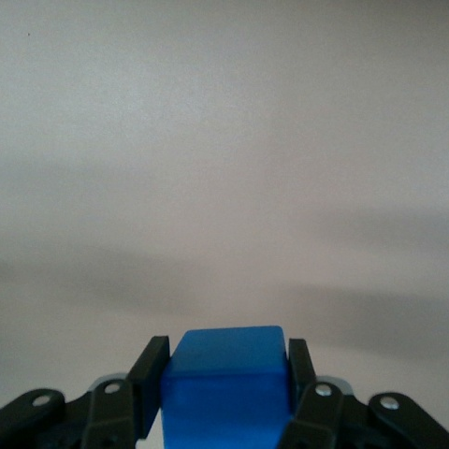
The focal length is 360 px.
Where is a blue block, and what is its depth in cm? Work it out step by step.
Position in the image: (224, 381)
Opposite edges: (161, 391), (287, 386)
Span in pixels = sqrt((287 - 161)^2 + (391 - 386)^2) = 126 px
Real span ≈ 4.7 cm
Distance = focal length * real span / span in pixels = 360 * 4.7 / 126 = 13.4 cm
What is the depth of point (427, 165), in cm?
30.4
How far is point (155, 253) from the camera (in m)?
0.346
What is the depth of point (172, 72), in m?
0.314
